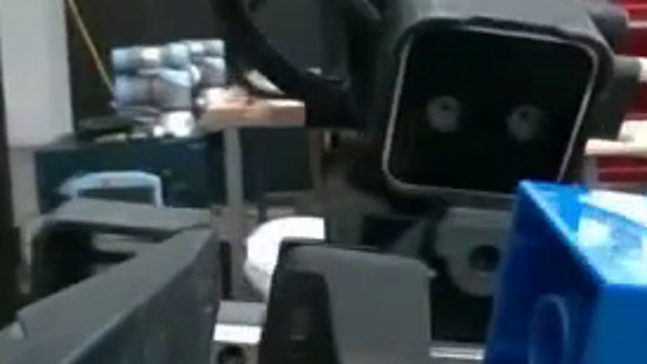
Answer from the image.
Prompt: Which object has the greater depth, the spot at (95,10) or the spot at (414,29)?
Response: The spot at (95,10).

Prompt: What's the 3D distance the spot at (95,10) to the spot at (3,301), in centimeters?
Response: Roughly 492.2 centimetres.

Prompt: Quick one: depth of the spot at (461,133), in centimeters?
Response: Roughly 17.2 centimetres.

